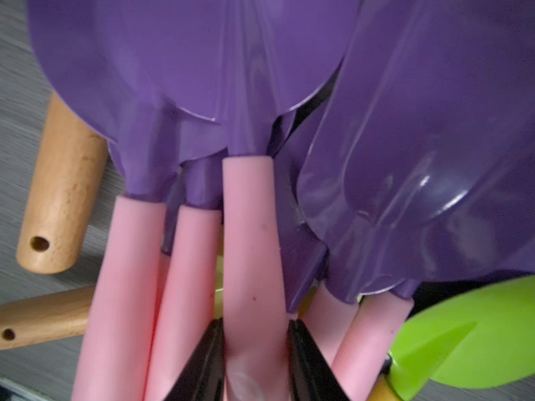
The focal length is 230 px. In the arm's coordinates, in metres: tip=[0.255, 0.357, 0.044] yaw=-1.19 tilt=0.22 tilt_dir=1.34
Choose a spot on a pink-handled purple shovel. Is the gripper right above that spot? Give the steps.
Pink-handled purple shovel: at (250, 241)
Spot straight below the gripper: (263, 330)
Offset right in the picture ≈ -0.004 m
Offset up in the picture ≈ 0.041 m
Picture right, in the arm's axes = (cos(yaw), sin(yaw)) = (cos(-1.19), sin(-1.19)) = (0.372, -0.928)
Picture up, in the arm's axes = (-sin(yaw), cos(yaw)) = (0.928, 0.372)
Move = offset right · picture right + offset up · picture up = -0.004 · (0.372, -0.928) + 0.041 · (0.928, 0.372) = (0.037, 0.019) m
New position = tip + move = (0.255, 0.357) + (0.037, 0.019) = (0.292, 0.376) m
Length of the move = √(0.037² + 0.019²) = 0.042 m
Lined up (within 0.02 m)? 0.042 ≥ 0.02, so no
